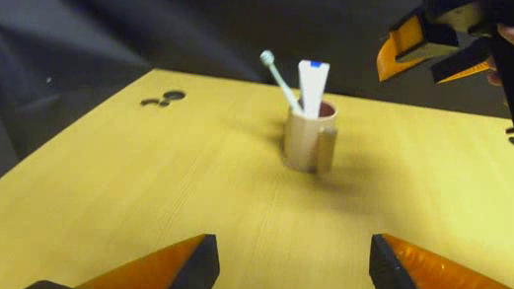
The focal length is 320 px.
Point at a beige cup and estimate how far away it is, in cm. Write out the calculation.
Position in the image: (310, 135)
Edge pixels: (283, 133), (335, 137)
Size in the image = sqrt((335 - 283)^2 + (137 - 133)^2) = 52 px
Real size ≈ 8.2 cm
Depth = focal length * real size / size in the image = 320 * 8.2 / 52 = 50.5 cm
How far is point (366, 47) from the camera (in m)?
0.70
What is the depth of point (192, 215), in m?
0.36
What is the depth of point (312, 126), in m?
0.47
